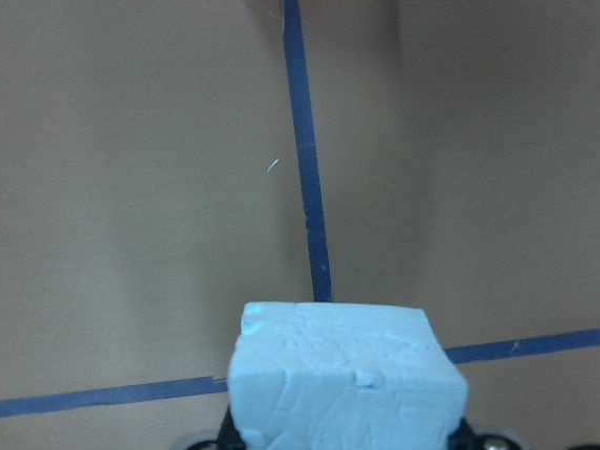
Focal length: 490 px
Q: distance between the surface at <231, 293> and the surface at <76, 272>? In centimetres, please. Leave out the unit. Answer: 8.2
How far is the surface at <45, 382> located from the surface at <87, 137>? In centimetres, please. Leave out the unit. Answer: 13.5
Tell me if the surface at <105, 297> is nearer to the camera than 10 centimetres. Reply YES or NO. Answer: NO
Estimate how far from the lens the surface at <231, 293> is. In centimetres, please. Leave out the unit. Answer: 25.8
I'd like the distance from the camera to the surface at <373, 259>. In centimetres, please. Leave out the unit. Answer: 25.6
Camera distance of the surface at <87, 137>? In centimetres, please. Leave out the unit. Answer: 24.5
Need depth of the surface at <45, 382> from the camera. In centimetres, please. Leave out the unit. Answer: 26.3
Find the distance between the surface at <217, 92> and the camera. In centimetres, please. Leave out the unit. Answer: 24.3
